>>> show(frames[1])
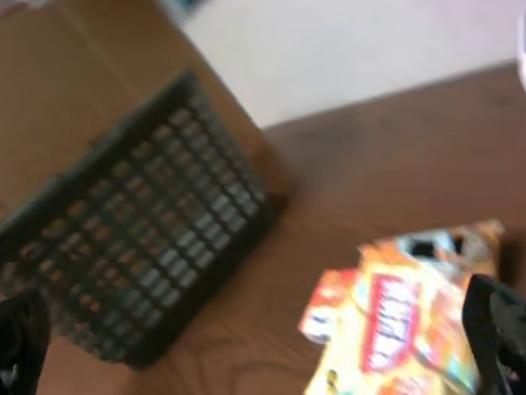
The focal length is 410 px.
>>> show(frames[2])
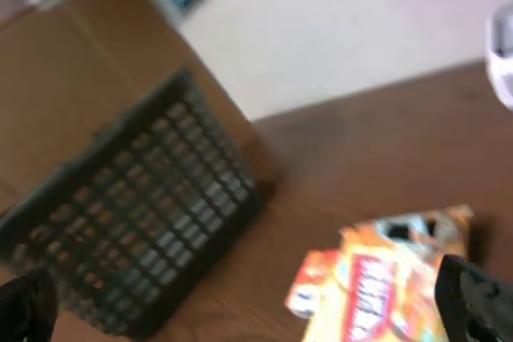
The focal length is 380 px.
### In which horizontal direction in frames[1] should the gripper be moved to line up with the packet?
right

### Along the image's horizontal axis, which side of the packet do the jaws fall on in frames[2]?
left

